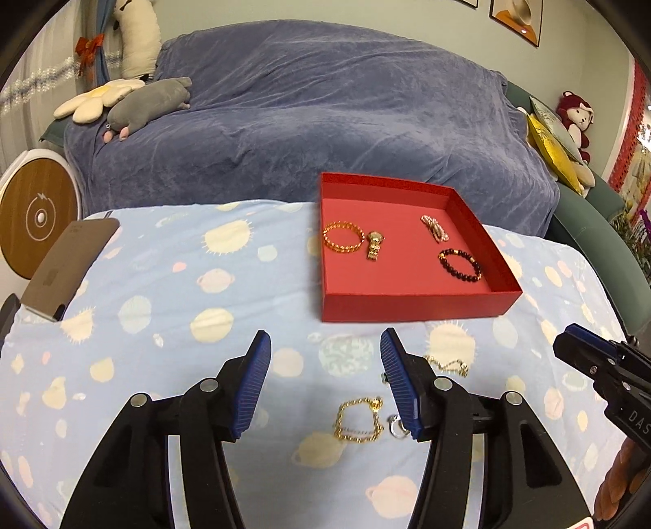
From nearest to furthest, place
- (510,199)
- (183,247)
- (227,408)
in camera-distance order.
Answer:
(227,408)
(183,247)
(510,199)

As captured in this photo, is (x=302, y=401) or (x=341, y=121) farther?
(x=341, y=121)

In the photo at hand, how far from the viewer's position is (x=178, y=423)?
6.2 cm

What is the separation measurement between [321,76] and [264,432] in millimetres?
1194

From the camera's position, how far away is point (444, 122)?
90.2cm

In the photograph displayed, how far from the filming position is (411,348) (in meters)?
0.236

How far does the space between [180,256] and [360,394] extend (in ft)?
0.875

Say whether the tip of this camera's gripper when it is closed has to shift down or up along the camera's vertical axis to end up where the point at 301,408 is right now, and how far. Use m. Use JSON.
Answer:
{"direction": "down", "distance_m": 0.079}

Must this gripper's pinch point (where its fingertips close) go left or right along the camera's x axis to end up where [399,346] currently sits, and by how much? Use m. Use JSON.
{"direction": "right", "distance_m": 0.031}

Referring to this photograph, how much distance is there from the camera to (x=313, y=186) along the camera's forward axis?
76.4 centimetres

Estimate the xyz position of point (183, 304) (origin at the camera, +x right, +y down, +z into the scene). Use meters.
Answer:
(-0.156, 0.033, 0.241)

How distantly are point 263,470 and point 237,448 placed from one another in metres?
0.028

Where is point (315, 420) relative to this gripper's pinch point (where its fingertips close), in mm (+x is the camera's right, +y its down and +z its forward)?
(-9, 87, 55)

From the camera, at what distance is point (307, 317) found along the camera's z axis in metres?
0.253

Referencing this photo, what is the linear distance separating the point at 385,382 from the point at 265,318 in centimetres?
13.2

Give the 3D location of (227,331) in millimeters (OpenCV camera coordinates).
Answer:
(-97, 56, 230)

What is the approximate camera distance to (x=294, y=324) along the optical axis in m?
0.246

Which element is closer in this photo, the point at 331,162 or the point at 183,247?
the point at 183,247

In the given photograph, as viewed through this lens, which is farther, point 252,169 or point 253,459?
point 252,169

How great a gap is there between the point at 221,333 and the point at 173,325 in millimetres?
55

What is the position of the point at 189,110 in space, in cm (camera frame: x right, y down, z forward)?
(-60.3, -71.9, 81.4)

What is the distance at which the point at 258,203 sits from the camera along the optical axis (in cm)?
37.4

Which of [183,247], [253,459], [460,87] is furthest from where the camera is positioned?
[460,87]

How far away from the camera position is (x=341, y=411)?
193mm

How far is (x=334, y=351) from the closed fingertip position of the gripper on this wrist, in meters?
0.102

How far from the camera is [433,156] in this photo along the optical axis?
733mm

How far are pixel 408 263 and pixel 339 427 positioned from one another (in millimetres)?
222
